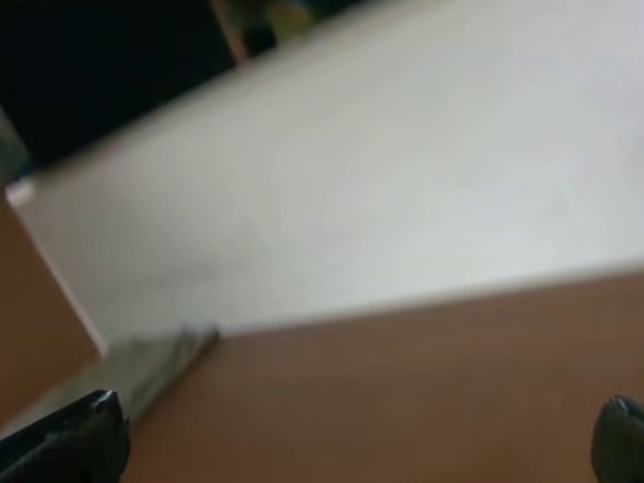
Distance of the surface at 303,381 from the lens? A rough figure will do. Spell it out.
Answer: Six hundred fifty-two millimetres.
depth from camera for the surface at 311,68
A rough figure will do. Spell it out.
Answer: Six hundred forty-three millimetres.
What distance is the surface at 206,201 from the camera at? A rough figure will do. Spell it out.
Answer: Eight hundred sixteen millimetres.
